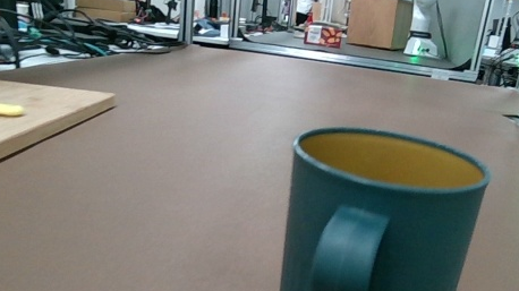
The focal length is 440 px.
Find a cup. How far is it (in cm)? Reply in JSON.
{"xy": [386, 203], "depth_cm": 14.6}
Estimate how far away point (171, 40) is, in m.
1.626
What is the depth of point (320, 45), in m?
2.534
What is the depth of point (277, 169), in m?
0.433
